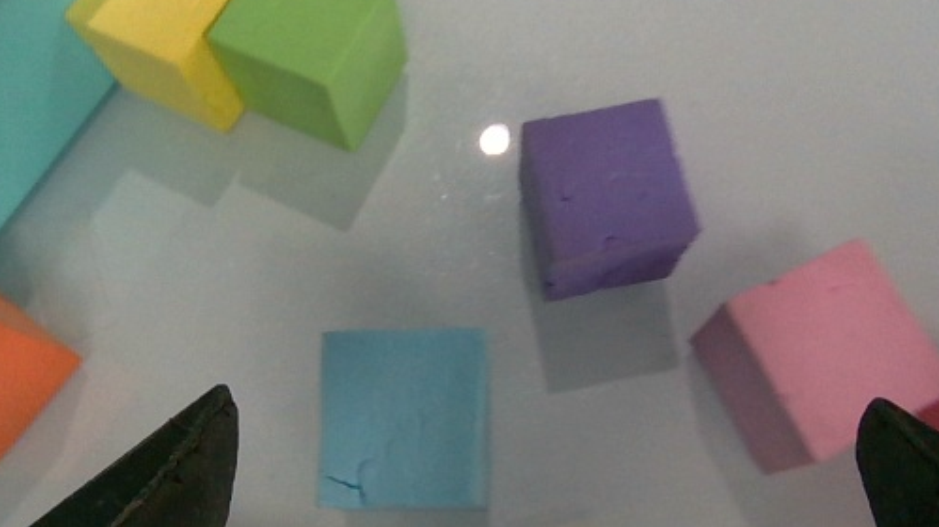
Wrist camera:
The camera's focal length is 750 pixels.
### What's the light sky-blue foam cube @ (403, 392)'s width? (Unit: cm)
5.6

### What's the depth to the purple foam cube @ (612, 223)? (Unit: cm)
27.9

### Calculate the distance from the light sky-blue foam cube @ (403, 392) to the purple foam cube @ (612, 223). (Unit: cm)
9.8

